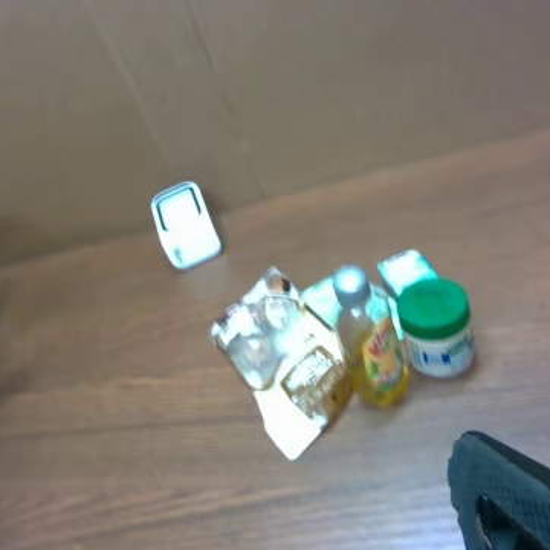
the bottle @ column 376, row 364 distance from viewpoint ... 0.472 meters.
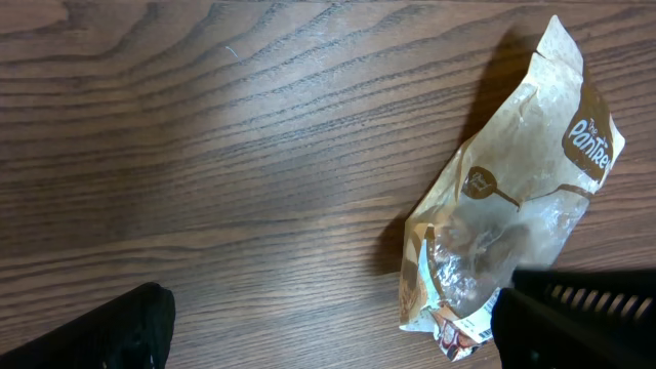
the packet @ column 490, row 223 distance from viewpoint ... 0.224 meters.
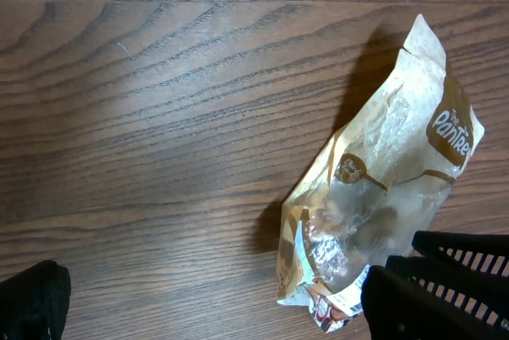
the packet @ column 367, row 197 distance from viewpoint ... 0.228 meters.
